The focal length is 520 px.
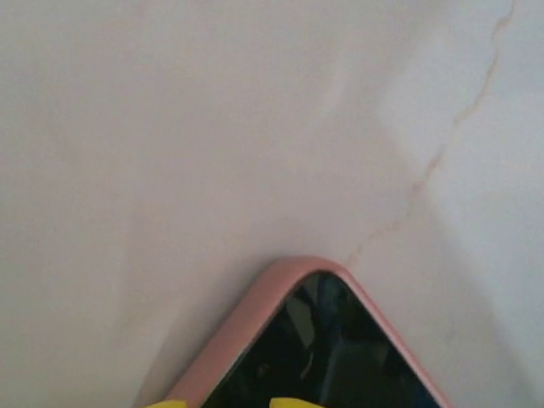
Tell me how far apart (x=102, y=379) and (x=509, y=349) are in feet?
0.46

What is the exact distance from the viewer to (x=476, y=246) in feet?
0.55

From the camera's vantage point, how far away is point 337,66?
133 mm

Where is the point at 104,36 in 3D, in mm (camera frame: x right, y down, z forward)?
(-32, -32, 97)

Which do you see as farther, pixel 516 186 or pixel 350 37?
pixel 516 186

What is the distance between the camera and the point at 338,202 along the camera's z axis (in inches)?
5.21

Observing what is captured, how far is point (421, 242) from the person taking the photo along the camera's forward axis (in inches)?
5.97

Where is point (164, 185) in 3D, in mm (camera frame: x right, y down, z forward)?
(-22, -4, 103)

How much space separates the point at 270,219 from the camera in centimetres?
11.9

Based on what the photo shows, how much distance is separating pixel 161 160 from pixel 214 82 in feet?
0.07

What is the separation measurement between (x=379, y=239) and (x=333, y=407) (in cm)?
4.5

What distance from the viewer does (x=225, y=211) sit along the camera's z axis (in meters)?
0.11

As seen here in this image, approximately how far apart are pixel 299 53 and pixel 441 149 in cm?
5.7

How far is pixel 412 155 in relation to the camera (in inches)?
5.90

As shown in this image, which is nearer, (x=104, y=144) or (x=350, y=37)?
(x=104, y=144)

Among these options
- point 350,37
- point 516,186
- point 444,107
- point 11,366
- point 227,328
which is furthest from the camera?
point 516,186

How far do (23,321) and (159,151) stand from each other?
0.04 metres

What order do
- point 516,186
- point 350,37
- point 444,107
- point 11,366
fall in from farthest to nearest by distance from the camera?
1. point 516,186
2. point 444,107
3. point 350,37
4. point 11,366

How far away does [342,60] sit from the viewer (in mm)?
134

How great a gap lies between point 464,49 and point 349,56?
0.05 m

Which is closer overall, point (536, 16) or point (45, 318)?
point (45, 318)

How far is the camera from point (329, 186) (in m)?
0.13

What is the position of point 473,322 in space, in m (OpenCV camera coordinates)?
(0.062, 0.037, 0.166)
